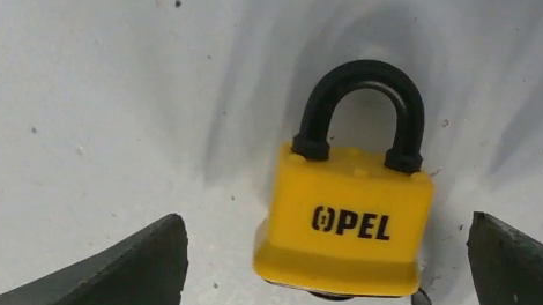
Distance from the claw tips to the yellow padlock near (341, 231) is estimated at 1.7 centimetres.
